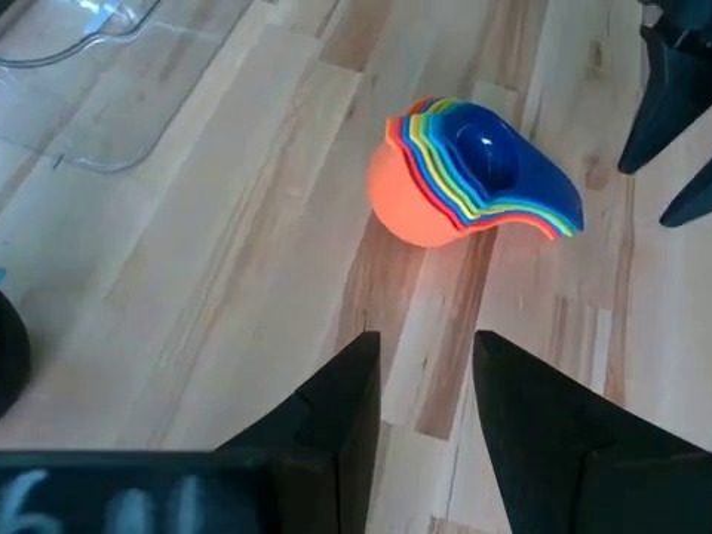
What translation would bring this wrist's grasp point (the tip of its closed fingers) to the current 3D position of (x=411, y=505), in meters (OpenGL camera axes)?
(0.013, -0.111, -0.153)

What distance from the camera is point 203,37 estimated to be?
0.39 metres

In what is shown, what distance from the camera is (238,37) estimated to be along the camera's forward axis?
394mm

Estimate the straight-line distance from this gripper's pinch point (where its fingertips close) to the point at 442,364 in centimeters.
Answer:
19.3

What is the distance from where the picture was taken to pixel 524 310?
310 millimetres

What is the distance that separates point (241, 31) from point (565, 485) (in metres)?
0.42

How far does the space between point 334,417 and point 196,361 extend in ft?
0.79

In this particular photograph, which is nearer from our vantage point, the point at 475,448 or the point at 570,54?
the point at 475,448

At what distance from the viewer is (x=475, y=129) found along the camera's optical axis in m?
0.28

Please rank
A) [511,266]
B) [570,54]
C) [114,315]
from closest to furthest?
[114,315] < [511,266] < [570,54]

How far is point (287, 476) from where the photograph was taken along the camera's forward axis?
1.49 inches

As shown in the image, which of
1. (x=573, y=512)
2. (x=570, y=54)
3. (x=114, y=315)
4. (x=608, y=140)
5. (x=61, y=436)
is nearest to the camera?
(x=573, y=512)

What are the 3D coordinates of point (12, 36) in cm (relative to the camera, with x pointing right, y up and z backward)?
(-25.8, 17.4, -37.8)

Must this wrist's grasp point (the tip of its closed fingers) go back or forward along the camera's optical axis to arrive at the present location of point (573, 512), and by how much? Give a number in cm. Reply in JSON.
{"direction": "back", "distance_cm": 4.8}

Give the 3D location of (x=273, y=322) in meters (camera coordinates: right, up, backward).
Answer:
(-0.050, -0.034, -0.300)

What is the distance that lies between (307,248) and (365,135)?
0.10 m

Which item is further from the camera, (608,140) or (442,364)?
(608,140)

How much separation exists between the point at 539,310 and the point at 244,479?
304 millimetres

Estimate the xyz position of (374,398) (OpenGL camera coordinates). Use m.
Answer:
(0.003, -0.023, -0.085)

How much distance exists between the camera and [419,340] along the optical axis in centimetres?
29.9

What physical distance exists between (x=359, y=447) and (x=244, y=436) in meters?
0.02

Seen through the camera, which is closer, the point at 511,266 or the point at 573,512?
the point at 573,512

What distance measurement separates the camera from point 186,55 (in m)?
0.38

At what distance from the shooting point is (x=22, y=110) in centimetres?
35.4

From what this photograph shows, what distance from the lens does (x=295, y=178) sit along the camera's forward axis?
0.34 meters

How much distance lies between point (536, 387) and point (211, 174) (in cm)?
30.7

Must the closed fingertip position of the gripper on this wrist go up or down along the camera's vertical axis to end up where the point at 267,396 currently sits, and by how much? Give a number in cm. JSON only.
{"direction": "down", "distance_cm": 5.5}
